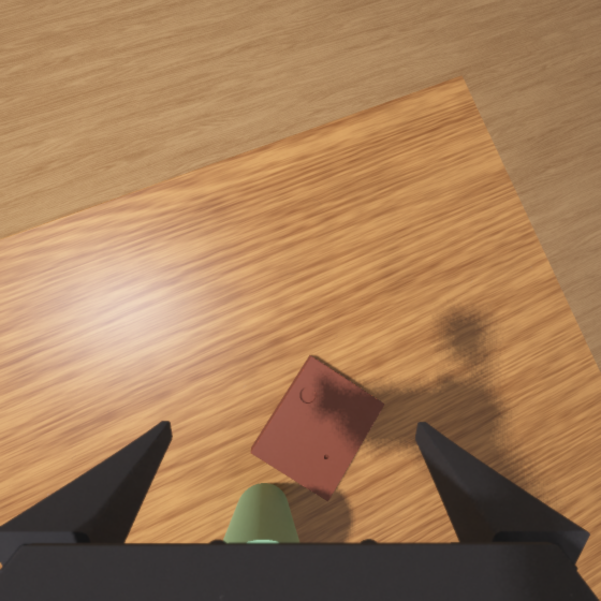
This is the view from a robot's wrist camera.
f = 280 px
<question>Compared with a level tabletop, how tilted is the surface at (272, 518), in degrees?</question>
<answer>83 deg</answer>
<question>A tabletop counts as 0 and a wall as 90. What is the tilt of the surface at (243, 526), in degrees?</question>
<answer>83 deg</answer>
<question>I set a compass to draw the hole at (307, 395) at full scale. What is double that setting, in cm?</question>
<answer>1.6 cm</answer>
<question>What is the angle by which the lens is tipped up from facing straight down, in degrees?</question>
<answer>7 deg</answer>
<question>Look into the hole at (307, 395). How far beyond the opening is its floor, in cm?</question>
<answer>0.3 cm</answer>
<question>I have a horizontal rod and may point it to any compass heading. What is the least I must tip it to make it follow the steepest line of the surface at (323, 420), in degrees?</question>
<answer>0 deg</answer>
